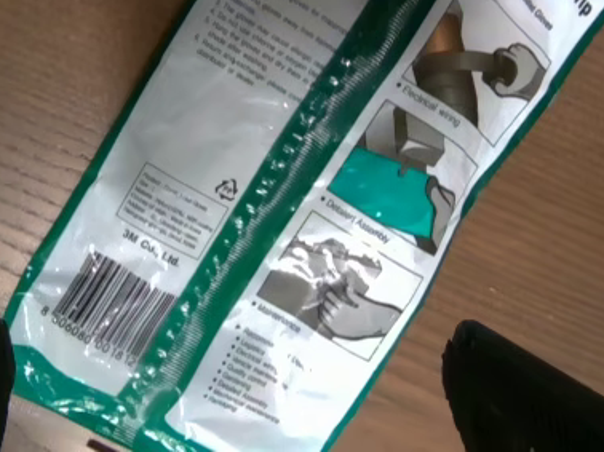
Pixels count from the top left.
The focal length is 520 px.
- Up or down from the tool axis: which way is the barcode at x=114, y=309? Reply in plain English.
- In the gripper's frame, the vertical direction toward the barcode at x=114, y=309 is down.
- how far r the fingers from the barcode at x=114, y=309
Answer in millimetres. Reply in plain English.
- The gap between the jaw tips and the barcode at x=114, y=309 is about 106 mm.
